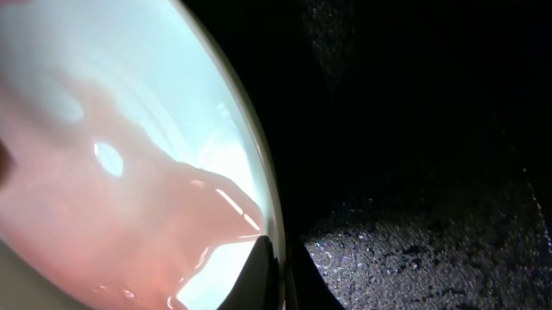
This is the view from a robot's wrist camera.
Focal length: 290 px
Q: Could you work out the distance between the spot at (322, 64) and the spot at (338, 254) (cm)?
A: Approximately 6.2 centimeters
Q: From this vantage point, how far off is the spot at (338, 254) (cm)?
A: Approximately 9.8 centimeters
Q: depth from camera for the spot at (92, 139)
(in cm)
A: Approximately 10.3 centimeters
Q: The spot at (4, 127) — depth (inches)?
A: Approximately 4.4 inches
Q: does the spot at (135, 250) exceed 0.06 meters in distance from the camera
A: Yep
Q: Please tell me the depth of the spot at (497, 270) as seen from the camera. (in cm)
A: Approximately 8.4 centimeters
